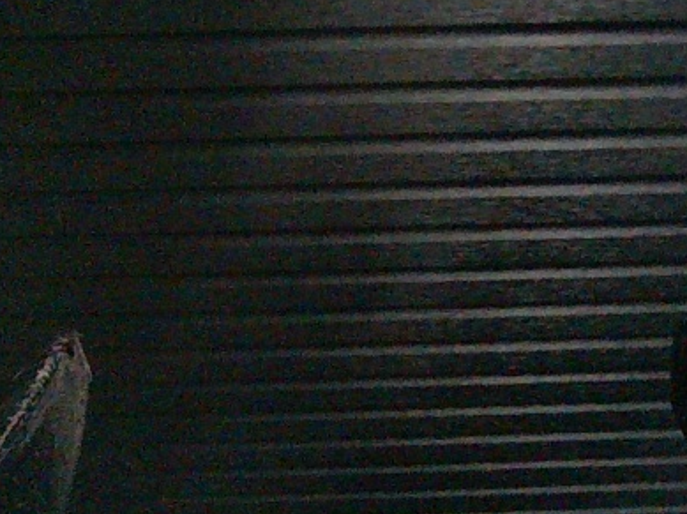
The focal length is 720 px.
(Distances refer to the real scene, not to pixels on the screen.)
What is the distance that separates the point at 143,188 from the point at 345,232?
0.088 m

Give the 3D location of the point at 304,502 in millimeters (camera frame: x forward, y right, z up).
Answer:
(416, -23, -140)

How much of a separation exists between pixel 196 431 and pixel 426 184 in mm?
183

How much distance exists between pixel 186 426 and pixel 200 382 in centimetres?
3.2

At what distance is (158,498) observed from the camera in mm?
402

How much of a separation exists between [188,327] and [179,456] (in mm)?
90

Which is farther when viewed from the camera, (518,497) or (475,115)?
(518,497)

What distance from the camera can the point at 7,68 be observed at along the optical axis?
0.262 metres

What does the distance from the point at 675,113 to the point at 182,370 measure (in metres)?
0.248

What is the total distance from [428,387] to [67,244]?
187 mm

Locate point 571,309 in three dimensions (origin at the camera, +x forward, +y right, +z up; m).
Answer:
(0.344, 0.107, -0.025)

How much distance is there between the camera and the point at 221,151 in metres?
0.282

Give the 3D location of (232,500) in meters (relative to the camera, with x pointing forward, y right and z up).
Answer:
(0.411, -0.064, -0.138)

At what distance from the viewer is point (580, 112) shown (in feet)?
0.929

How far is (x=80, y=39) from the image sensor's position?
0.260 metres

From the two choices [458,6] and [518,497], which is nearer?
[458,6]

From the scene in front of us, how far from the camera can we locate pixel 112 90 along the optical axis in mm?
266

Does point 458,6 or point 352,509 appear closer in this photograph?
point 458,6

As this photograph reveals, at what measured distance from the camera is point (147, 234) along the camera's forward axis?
0.303 metres

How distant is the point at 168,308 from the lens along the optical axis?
1.083 feet

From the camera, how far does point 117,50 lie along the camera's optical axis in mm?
261
